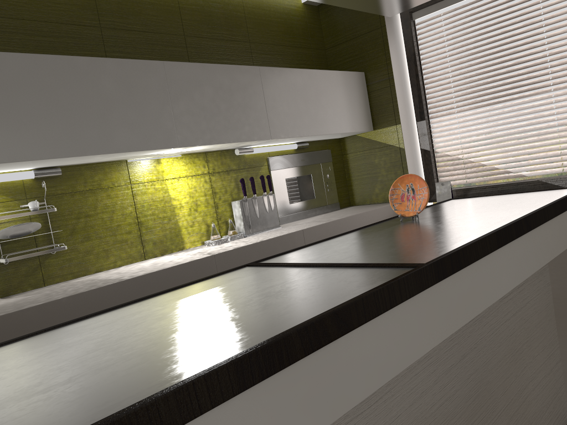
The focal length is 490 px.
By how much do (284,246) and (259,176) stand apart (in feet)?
1.81

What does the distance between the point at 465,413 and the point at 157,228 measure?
1772 millimetres

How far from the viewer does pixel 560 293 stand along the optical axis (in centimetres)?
232

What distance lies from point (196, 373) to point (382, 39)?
323 centimetres

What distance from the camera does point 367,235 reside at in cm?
184

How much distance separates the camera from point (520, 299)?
207 cm

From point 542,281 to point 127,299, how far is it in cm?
187

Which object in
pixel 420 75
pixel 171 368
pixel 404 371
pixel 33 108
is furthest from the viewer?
pixel 420 75

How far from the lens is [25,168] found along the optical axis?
2191 millimetres

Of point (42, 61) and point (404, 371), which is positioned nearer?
point (404, 371)

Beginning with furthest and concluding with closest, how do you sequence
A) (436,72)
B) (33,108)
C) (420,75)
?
(436,72), (420,75), (33,108)

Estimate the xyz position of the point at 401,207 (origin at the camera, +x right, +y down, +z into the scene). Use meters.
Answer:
(0.50, -0.02, 2.08)

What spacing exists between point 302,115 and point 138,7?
3.70 feet

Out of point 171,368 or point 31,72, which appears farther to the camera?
point 31,72

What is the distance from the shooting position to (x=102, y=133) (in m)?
2.17

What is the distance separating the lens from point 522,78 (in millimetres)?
3064

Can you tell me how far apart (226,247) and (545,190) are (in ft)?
5.21

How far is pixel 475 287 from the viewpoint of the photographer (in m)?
1.33

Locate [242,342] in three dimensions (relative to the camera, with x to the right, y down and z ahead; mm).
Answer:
(-70, 220, 829)

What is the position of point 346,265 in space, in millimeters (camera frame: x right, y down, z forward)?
(170, 142, 1317)

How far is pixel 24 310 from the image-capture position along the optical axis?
1.79m

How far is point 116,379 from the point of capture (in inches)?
29.7
